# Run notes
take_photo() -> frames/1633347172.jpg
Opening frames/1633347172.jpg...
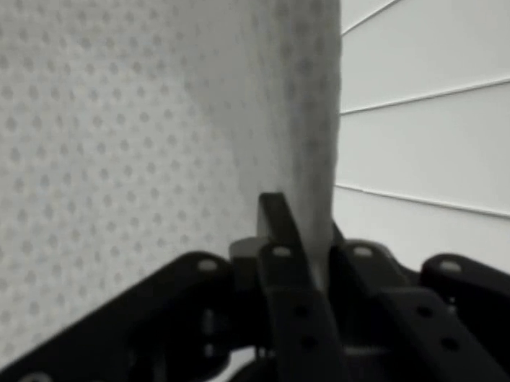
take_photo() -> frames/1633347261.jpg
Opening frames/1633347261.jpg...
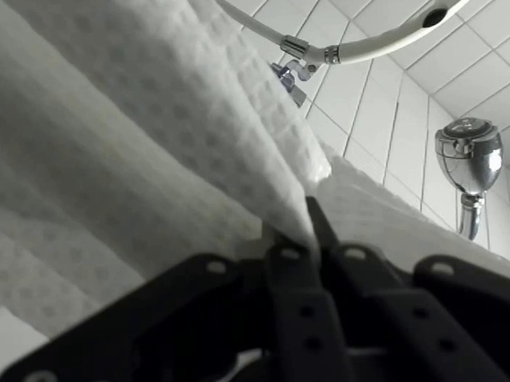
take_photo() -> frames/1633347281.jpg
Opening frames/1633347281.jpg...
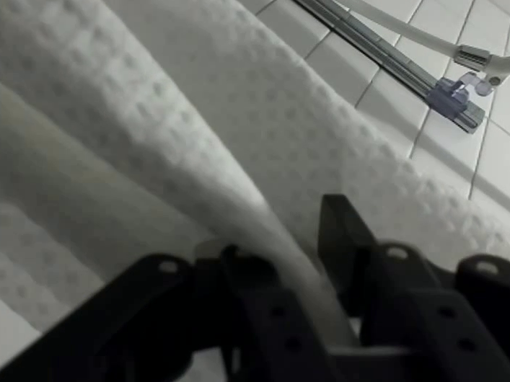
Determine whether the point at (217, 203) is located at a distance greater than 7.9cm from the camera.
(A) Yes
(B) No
A
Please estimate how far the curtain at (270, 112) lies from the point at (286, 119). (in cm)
0.6cm
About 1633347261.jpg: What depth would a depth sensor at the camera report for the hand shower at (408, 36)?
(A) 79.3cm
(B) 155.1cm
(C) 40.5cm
C
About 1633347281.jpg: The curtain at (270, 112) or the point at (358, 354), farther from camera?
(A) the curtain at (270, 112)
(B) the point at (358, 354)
A
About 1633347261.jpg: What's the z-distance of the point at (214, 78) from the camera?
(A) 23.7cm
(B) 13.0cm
B
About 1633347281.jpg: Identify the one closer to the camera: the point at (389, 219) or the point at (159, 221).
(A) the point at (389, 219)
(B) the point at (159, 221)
B
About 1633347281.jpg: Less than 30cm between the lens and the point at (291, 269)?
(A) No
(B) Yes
B
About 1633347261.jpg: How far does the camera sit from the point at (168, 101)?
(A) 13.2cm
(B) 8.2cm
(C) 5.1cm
A
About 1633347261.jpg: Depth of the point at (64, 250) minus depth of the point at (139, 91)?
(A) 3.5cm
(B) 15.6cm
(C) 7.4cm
A
